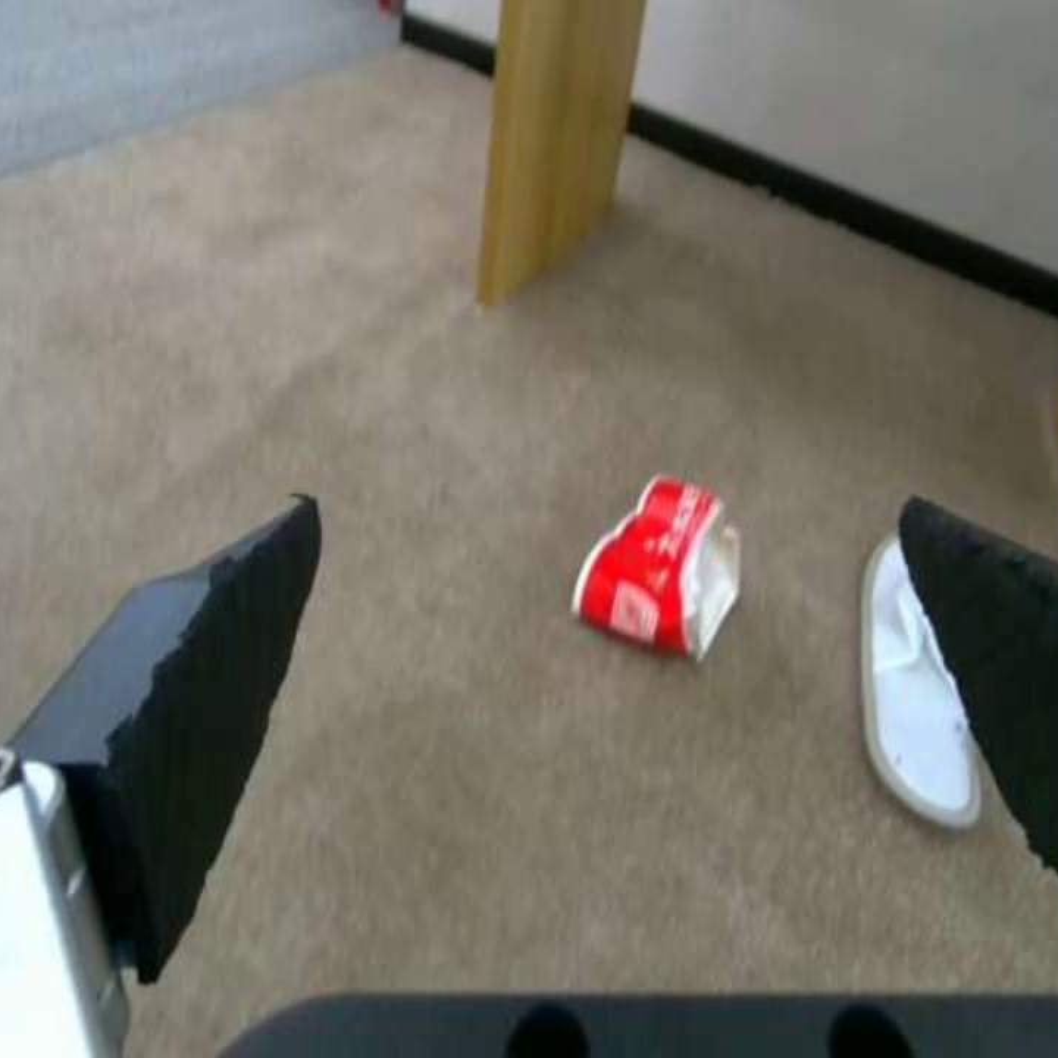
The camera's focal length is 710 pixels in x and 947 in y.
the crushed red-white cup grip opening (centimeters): 11.4
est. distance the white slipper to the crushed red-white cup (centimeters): 21.0
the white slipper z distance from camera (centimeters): 53.2
